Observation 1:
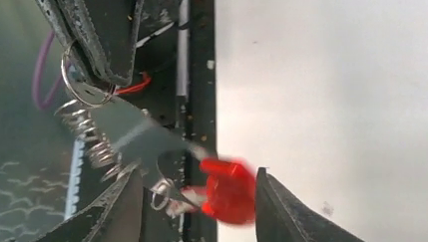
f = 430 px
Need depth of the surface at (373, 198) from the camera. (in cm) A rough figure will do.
45
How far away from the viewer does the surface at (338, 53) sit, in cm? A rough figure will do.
53
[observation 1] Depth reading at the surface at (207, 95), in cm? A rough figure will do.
52
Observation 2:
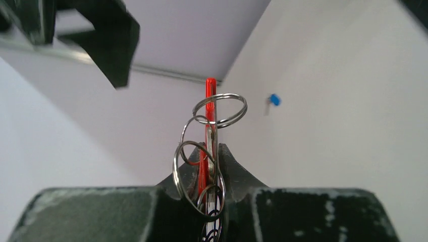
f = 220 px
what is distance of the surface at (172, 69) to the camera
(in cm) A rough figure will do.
99
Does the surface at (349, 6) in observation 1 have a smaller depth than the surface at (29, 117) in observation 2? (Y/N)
Y
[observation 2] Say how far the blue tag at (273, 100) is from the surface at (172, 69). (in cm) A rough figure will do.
55
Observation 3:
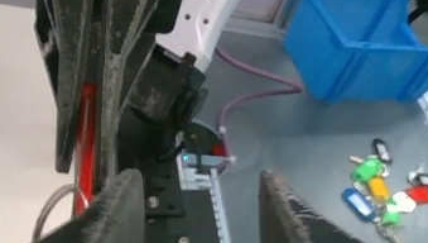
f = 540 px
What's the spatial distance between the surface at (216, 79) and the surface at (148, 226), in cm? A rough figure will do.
28
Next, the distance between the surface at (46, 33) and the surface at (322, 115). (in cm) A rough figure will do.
60
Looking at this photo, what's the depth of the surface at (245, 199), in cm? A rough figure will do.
63
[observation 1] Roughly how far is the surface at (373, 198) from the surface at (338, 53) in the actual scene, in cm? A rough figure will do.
18
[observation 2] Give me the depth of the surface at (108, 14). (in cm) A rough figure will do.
23
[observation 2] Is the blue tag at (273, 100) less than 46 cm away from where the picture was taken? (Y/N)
N
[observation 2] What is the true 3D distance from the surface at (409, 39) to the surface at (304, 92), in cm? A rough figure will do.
21
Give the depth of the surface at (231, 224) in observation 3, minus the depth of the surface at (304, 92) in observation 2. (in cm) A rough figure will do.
9
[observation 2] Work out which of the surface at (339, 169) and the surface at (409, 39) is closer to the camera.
surface at (409, 39)
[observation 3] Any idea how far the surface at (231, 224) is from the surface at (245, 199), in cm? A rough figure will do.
4
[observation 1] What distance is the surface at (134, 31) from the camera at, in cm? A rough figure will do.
15
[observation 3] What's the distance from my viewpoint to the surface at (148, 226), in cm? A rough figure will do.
56
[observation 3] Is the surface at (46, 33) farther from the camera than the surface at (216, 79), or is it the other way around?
surface at (216, 79)
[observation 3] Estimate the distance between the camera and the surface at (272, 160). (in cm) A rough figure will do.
69
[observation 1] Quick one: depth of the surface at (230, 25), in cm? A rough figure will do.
56
